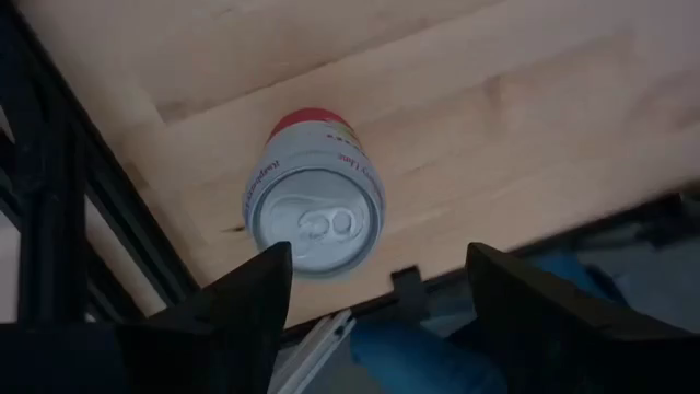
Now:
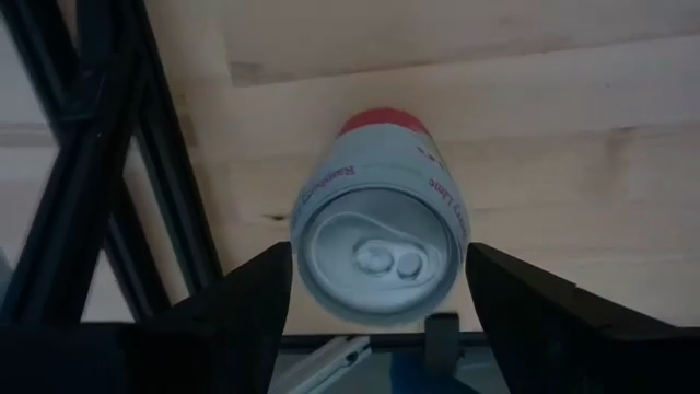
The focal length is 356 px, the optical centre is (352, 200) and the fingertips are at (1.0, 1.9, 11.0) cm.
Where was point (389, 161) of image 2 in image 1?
[305, 150]
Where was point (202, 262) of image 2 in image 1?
[179, 285]
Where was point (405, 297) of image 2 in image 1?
[346, 248]
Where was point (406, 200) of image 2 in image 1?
[325, 175]
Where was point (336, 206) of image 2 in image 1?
[274, 194]
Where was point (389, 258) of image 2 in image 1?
[325, 222]
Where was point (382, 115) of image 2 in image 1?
[298, 115]
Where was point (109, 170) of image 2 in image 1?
[75, 226]
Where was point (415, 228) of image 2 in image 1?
[337, 193]
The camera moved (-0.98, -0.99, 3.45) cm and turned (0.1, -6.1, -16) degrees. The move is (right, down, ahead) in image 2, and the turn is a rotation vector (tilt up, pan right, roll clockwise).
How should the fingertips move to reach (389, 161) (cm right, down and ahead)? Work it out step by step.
Same point in image 1: (305, 150)
Lens distortion: small
Without the rotation = (305, 150) rotated by (-0.1, 6.1, 16) degrees = (358, 145)
Parallax in x = 358 − 389 = -31 px
Pixels from centre = 358 − 352 = 6 px
Depth = (focal length × move right − pixels from centre × move ahead) / parallax = (356 × (-0.98) − 6 × 3.45) / (-31) = (-348.88 − 20.7) / (-31) = -369.58 / (-31) = 11.9 cm
Right of the camera = (x − centre x) × depth / focal length = (389 − 352) × 11.9 / 356 = 1.2 cm
Down from the camera = (y − centre y) × depth / focal length = (161 − 200) × 11.9 / 356 = -1.3 cm
From the fingertips = (right, down, depth) − fingertips = (1.2, -1.3, 11.9) − (1.0, 1.9, 11.0) = (0.2, -3.2, 0.9) cm
Between the fingers? no
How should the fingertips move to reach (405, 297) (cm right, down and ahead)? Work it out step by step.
Same point in image 1: (346, 248)
Lens distortion: small
Without the rotation = (346, 248) rotated by (-0.1, 6.1, 16) degrees = (370, 250)
Parallax in y = 250 − 297 = -47 px
Pixels from centre = 250 − 200 = 50 px
Depth = (focal length × move down − pixels from centre × move ahead) / parallax = (356 × (-0.99) − 50 × 3.45) / (-47) = (-352.44 − 172.5) / (-47) = -524.94 / (-47) = 11.2 cm
Right of the camera = (x − centre x) × depth / focal length = (405 − 352) × 11.2 / 356 = 1.7 cm
Down from the camera = (y − centre y) × depth / focal length = (297 − 200) × 11.2 / 356 = 3.1 cm
From the fingertips = (right, down, depth) − fingertips = (1.7, 3.1, 11.2) − (1.0, 1.9, 11.0) = (0.7, 1.2, 0.2) cm
Between the fingers? maybe
